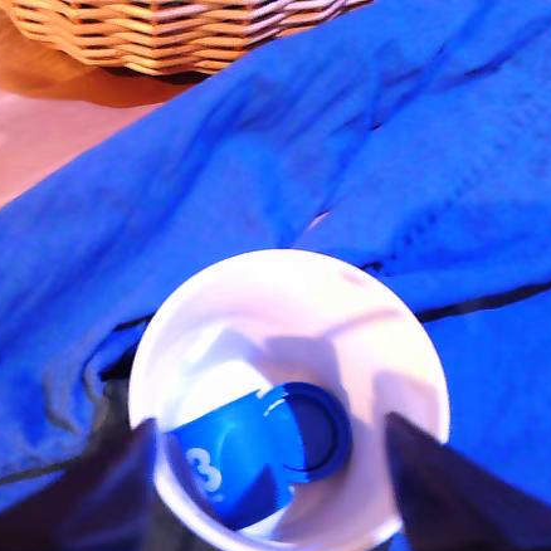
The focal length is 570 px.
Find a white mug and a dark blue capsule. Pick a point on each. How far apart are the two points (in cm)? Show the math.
White mug: pixel (413, 378), depth ≈ 15.5 cm
Dark blue capsule: pixel (262, 447), depth ≈ 17.3 cm
Gap in the image plane ≈ 4.7 cm
Depth gap = 17.3 - 15.5 = 1.8 cm
Total distance = sqrt(gap in the image plane^2 + depth gap^2) = sqrt(4.7^2 + 1.8^2) = 5.0 cm
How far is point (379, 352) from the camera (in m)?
0.167
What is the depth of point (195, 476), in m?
0.165
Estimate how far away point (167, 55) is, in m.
0.256
